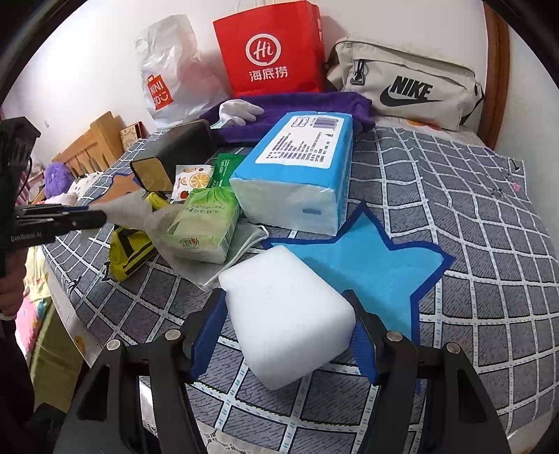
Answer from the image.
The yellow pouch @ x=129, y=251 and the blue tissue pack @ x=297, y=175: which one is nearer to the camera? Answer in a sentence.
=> The blue tissue pack is in front.
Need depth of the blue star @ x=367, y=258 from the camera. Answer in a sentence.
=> That's 16.4 cm.
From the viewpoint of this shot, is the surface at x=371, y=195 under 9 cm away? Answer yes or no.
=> no
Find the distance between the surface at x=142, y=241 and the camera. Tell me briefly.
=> Around 20.0 cm.
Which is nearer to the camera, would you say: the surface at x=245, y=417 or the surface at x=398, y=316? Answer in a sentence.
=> The surface at x=245, y=417 is closer.
